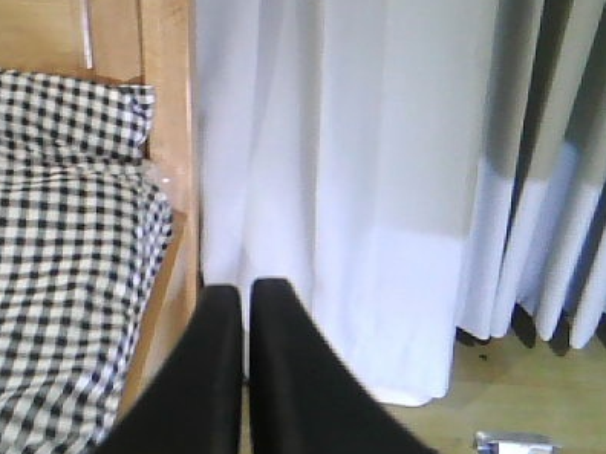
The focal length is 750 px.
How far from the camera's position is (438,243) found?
1.162 meters

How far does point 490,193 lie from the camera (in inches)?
49.54

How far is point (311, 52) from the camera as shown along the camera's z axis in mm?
999

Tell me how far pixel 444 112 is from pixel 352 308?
0.333 m

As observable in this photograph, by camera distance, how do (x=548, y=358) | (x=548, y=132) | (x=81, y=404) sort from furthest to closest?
(x=548, y=358), (x=548, y=132), (x=81, y=404)

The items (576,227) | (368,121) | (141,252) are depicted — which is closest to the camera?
(141,252)

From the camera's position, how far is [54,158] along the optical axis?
2.984 feet

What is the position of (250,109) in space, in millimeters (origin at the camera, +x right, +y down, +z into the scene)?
(-76, -170, 1086)

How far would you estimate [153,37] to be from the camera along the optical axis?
3.018 ft

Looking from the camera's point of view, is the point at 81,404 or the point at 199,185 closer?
the point at 81,404

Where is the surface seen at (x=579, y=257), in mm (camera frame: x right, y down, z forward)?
(474, 49, 1372)

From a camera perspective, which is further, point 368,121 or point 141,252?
point 368,121

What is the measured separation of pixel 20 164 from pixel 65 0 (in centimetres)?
21.7

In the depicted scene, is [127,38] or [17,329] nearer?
[17,329]

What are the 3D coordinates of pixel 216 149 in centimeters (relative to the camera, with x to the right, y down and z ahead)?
(-12.6, -11.3, 109.6)

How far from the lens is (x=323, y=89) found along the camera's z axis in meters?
1.006

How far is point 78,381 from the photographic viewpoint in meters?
0.668

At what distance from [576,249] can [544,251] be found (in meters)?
0.060

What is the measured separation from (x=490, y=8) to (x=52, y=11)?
1.859 feet

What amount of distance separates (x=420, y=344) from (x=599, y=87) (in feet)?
1.598

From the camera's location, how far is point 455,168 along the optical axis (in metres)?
1.106

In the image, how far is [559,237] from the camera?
1.342 metres

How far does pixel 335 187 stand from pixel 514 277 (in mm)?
444
